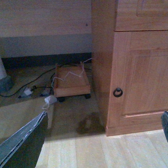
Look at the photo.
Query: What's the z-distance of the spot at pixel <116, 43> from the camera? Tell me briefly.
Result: Roughly 46.5 centimetres.
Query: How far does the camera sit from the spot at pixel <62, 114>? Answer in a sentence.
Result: The spot at pixel <62, 114> sits about 90.0 centimetres away.
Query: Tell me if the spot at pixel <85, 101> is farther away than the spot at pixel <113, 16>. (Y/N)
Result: Y
